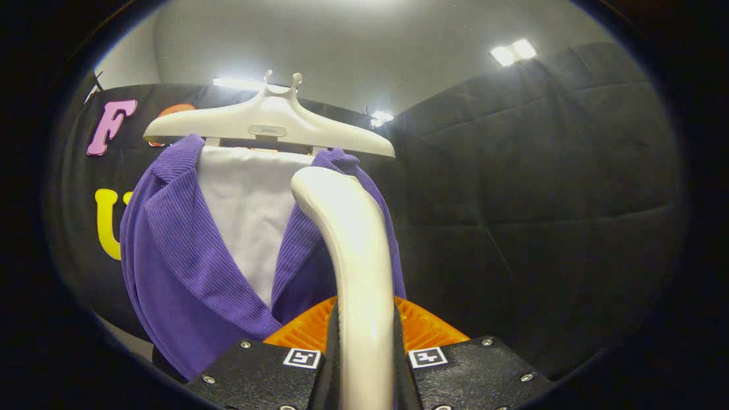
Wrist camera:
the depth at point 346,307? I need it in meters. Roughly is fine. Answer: Approximately 0.11 meters.
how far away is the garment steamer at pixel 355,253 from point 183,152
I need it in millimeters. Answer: Approximately 220 millimeters.
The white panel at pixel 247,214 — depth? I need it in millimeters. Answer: 206 millimeters from the camera.
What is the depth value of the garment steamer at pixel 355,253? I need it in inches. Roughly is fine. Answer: Maybe 5 inches.
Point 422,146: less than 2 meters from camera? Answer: Yes.
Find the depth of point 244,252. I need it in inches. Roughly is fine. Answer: About 8 inches.
